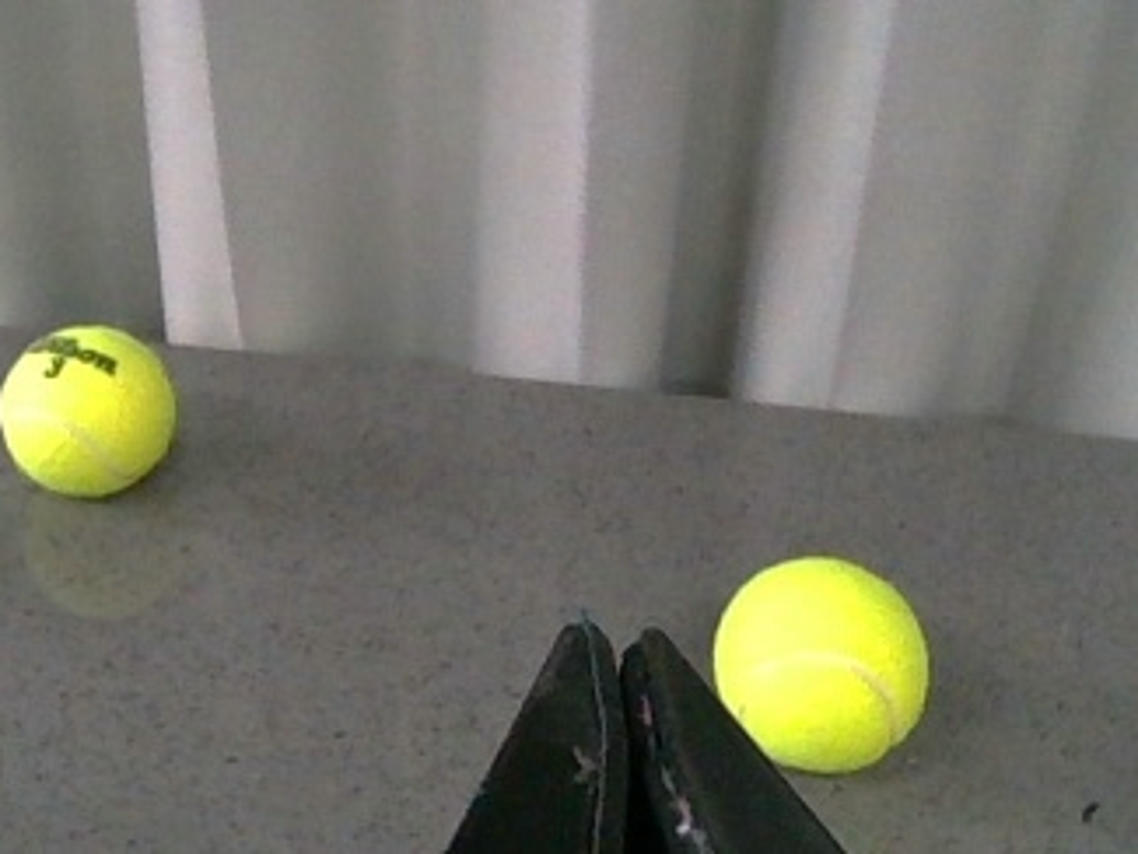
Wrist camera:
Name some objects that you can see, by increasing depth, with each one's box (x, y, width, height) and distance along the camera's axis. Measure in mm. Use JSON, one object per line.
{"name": "yellow tennis ball", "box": [714, 556, 217, 218], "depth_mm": 432}
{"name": "yellow tennis ball", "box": [0, 326, 175, 171], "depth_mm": 546}

